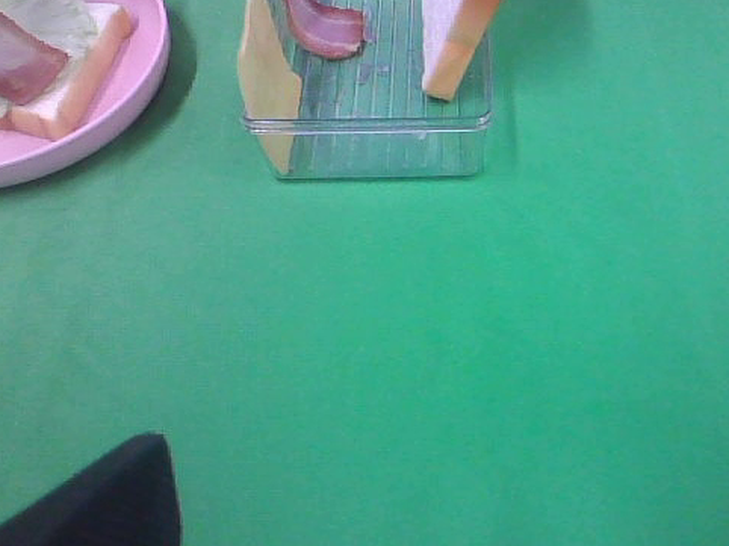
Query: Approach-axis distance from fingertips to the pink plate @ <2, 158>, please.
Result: 0.339 meters
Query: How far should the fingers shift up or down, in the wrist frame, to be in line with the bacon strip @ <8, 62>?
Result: up 0.031 meters
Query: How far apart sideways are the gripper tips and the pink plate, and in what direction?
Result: left 0.251 meters
